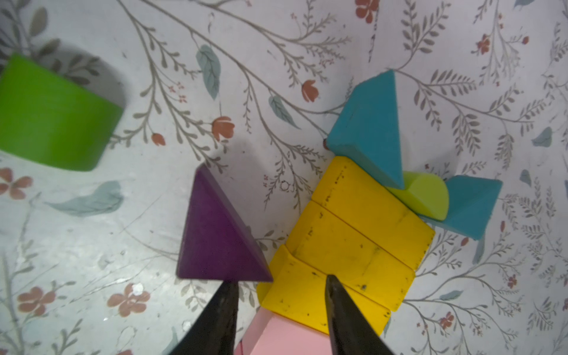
Taken left-right from the claw, the purple triangle seen at (x=218, y=243) is located 0.030 m left.
In the end effector frame, the vertical misalignment between the approach axis and the lime half-cylinder seen at (x=427, y=197) is 0.027 m up.
Centering the tool tip on the lime half-cylinder seen at (x=427, y=197) calls for a sideways translation of 0.080 m right.
To aim the arm at the pink block seen at (x=288, y=338), jog it 0.003 m right and 0.041 m down.
In the wrist camera image, pointing straight at the green block seen at (x=52, y=122) requires the gripper to move up.
For the jaws to point directly at the purple triangle seen at (x=218, y=243), the camera frame direction is up.
